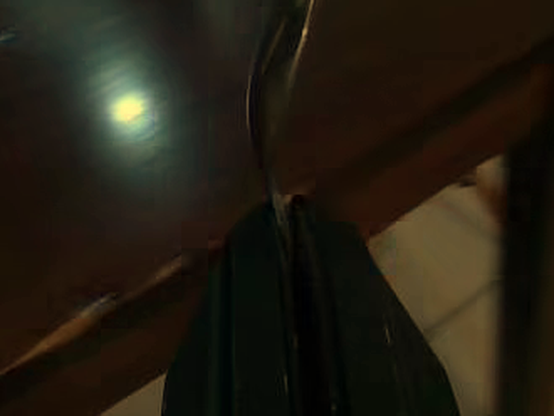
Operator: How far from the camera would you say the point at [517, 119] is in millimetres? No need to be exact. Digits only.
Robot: 361
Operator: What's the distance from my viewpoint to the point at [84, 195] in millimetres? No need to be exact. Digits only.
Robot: 302
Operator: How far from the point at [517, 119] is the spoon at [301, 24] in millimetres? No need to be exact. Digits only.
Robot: 286
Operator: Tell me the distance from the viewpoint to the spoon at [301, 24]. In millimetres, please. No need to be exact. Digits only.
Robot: 102
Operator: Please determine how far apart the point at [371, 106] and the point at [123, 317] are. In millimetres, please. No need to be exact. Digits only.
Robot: 142
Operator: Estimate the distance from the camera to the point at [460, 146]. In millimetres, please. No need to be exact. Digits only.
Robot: 342
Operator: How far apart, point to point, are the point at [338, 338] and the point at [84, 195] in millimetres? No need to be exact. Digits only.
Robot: 243
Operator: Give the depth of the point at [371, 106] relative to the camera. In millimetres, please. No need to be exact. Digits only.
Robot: 310
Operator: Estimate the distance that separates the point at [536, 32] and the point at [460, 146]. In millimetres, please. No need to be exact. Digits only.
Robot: 63
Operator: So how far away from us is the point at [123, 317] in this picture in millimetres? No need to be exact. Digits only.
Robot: 263
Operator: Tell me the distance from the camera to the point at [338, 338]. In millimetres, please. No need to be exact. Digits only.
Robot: 78
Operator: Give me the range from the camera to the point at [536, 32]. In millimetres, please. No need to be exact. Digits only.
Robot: 323
